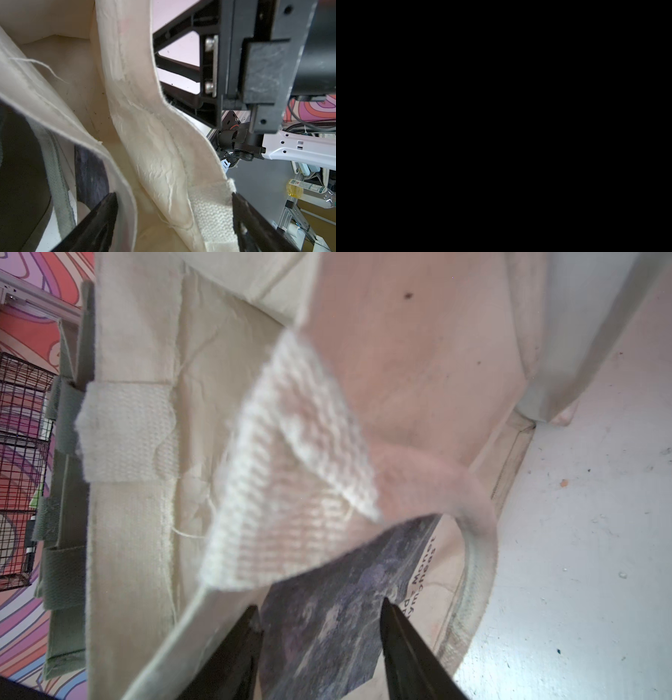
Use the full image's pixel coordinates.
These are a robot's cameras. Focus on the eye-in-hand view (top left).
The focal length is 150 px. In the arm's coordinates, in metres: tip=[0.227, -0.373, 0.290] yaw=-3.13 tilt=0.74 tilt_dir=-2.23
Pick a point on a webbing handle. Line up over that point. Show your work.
Webbing handle: pixel (210, 205)
Where the gripper would land: (112, 152)
Error right in the image ≈ 0.022 m
Error up in the image ≈ -0.002 m
Image right, in the arm's axes = (cos(yaw), sin(yaw)) = (cos(-3.13), sin(-3.13)) = (-1.000, -0.012)
Image up, in the arm's axes = (-sin(yaw), cos(yaw)) = (0.012, -1.000)
Move = error right × image right + error up × image up = 0.022 × (-1.000, -0.012) + (-0.002) × (0.012, -1.000) = (-0.022, 0.002) m
Target = tip + move = (0.227, -0.373) + (-0.022, 0.002) = (0.205, -0.371) m
Distance to move = √((-0.022)² + 0.002²) = 0.022 m
Lined up already (within 0.02 m)? 0.022 ≥ 0.02, so no
